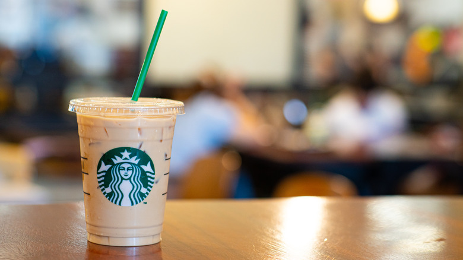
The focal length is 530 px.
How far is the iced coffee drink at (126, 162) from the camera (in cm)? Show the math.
Endpoints: (124, 97), (124, 246)
Physical span ≈ 18.9 cm
Apparent span = 246 - 97 = 149 px
Depth = focal length · physical span / apparent span = 530 · 18.9 / 149 = 67.2 cm
